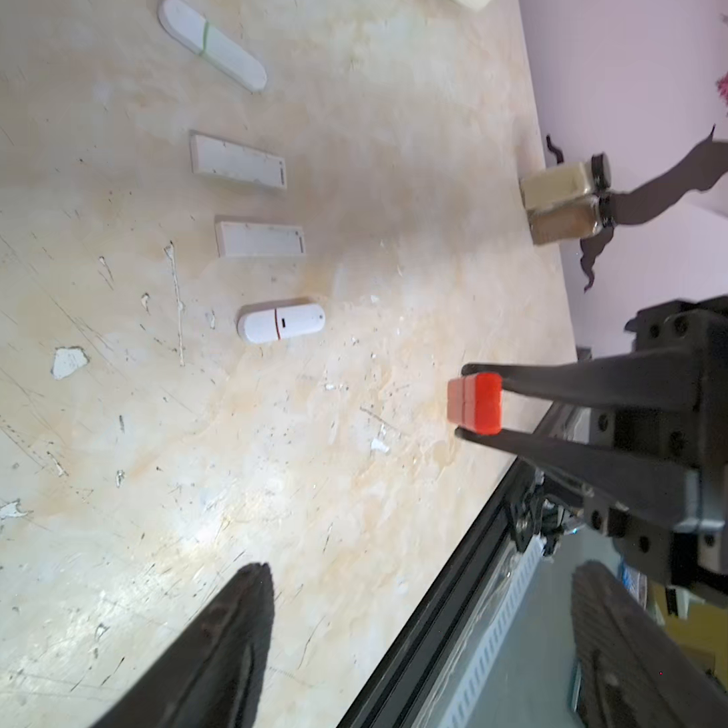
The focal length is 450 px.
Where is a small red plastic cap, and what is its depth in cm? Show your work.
Pixel: (473, 391)
Edges: (474, 374), (474, 431)
Size in the image = 431 - 374 = 57 px
Physical size ≈ 1.8 cm
Distance from the camera = focal length · physical size / size in the image = 450 · 1.8 / 57 = 14.2 cm
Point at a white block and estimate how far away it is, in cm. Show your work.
Pixel: (219, 157)
Edges: (191, 152), (285, 169)
Size in the image = √((285 - 191)² + (169 - 152)²) = 96 px
Physical size ≈ 5.5 cm
Distance from the camera = focal length · physical size / size in the image = 450 · 5.5 / 96 = 25.8 cm
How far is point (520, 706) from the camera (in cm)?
50.4
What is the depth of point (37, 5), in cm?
18.5
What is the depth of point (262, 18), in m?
0.279
